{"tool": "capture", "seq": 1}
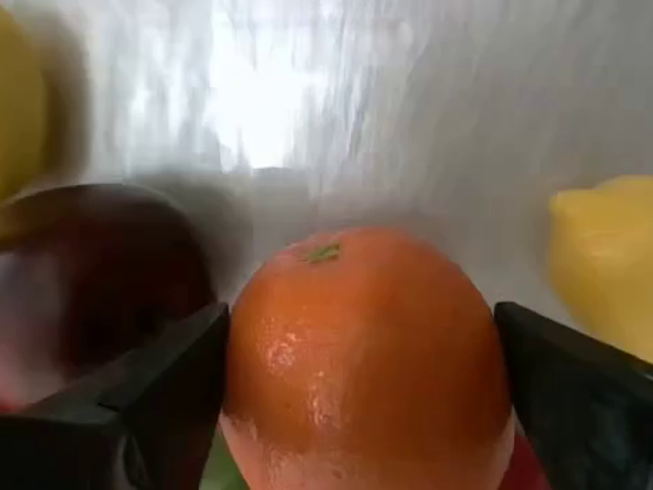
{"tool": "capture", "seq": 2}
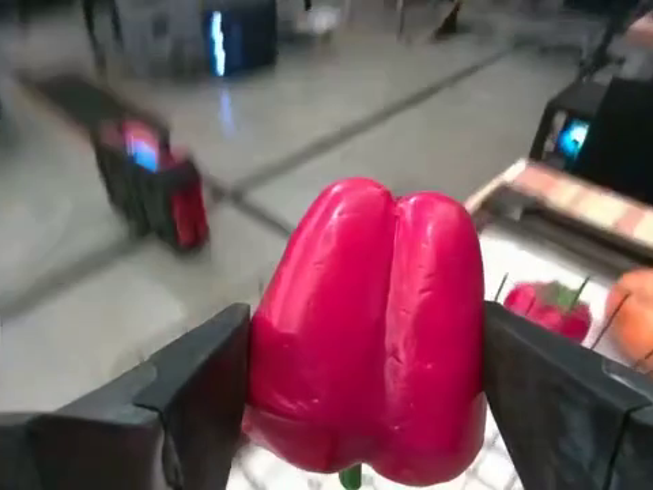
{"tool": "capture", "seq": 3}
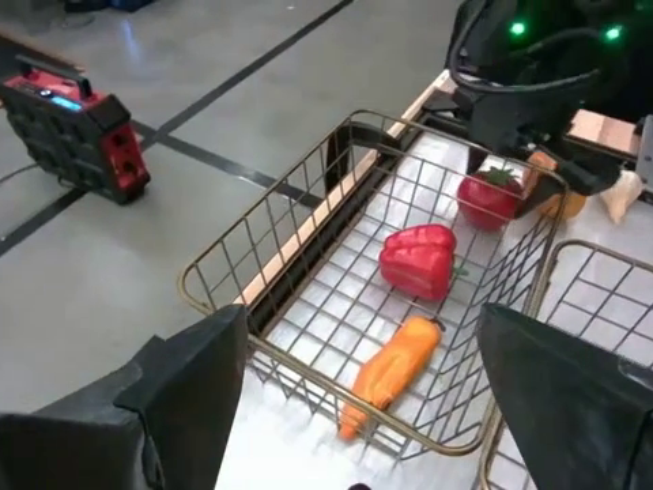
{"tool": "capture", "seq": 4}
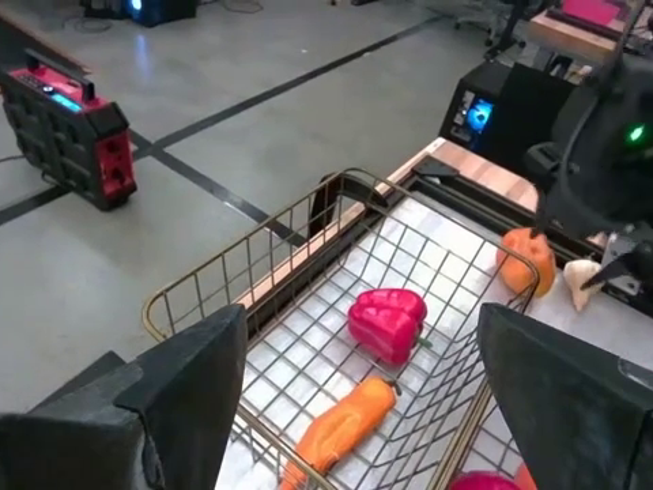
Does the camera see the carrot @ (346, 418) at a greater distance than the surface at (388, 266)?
no
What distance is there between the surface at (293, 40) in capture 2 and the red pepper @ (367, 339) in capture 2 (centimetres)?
411.6 cm
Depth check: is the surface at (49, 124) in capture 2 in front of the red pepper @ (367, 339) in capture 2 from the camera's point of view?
no
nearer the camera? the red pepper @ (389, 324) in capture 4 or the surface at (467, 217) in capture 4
the red pepper @ (389, 324) in capture 4
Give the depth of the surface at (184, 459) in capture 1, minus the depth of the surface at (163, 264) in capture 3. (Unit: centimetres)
-144.6 cm
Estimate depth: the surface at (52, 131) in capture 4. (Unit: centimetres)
155.6 cm
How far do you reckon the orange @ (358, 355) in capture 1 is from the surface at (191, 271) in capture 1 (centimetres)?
6.5 cm
